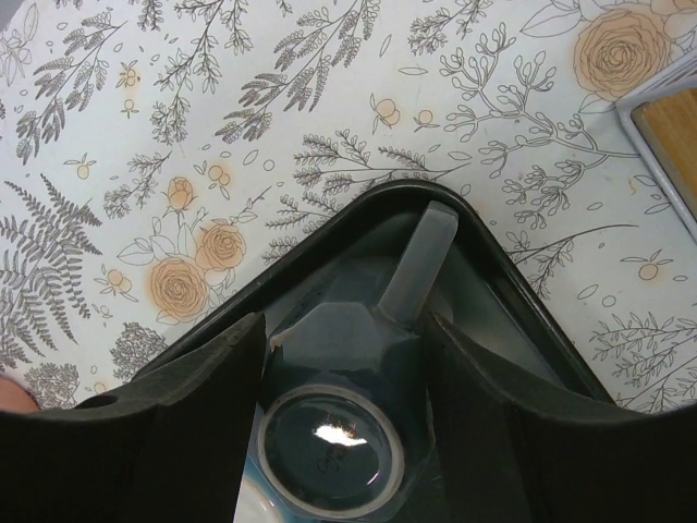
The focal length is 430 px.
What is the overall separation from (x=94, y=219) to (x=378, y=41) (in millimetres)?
197

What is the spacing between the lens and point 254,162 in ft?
0.769

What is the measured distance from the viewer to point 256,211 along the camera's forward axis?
24.0 centimetres

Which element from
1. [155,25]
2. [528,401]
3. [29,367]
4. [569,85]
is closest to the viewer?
[528,401]

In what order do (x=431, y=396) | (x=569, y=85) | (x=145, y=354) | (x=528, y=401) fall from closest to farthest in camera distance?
(x=528, y=401) < (x=431, y=396) < (x=569, y=85) < (x=145, y=354)

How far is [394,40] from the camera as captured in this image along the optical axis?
0.682ft

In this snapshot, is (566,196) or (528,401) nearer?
(528,401)

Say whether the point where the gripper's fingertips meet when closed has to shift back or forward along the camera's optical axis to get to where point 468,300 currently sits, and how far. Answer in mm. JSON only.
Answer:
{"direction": "forward", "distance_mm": 76}

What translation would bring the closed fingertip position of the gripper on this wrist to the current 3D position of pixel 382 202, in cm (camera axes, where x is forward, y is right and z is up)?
(6.0, 1.8, 5.0)

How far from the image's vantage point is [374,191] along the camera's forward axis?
0.202 meters

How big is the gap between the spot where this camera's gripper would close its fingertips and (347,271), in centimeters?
8.2

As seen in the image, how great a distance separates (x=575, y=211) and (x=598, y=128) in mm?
40

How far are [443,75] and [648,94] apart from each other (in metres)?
0.088

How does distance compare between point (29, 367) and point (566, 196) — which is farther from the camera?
point (29, 367)

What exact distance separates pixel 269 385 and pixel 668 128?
0.633ft

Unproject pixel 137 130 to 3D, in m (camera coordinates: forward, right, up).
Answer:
(0.244, -0.121, 0.078)

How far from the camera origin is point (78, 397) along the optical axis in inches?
11.51

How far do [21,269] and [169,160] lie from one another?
135 millimetres

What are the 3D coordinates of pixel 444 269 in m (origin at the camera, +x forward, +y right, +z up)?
(0.224, 0.050, -0.002)

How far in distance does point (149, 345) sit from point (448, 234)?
20.8 cm

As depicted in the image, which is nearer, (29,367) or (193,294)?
(193,294)

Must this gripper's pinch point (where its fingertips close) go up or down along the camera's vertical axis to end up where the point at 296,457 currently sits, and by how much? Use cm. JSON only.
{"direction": "down", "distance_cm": 4.1}

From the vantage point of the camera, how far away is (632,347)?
0.215 m

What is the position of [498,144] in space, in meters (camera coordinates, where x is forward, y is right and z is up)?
(0.208, 0.073, 0.059)

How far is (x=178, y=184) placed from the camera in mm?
246

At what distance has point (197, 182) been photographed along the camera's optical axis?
0.243 meters

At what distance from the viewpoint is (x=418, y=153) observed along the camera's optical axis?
0.216m
